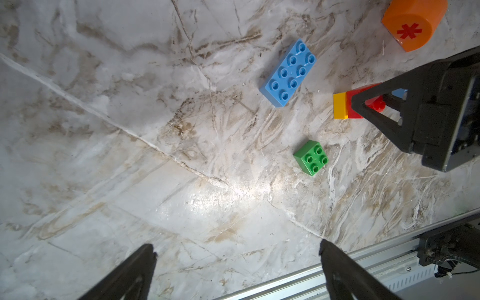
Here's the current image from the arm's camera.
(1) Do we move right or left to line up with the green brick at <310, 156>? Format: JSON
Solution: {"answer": "right"}
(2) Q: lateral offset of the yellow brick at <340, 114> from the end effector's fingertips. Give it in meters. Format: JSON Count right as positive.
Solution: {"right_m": 0.139}
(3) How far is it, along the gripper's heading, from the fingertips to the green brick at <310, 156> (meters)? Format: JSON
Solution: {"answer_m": 0.129}
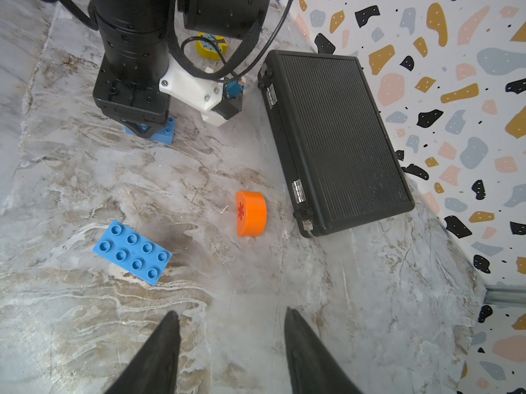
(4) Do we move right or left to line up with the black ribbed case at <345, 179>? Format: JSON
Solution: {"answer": "right"}
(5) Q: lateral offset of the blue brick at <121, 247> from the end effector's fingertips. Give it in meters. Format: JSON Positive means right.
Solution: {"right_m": -0.106}
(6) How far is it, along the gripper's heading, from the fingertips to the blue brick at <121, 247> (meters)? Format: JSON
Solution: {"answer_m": 0.101}
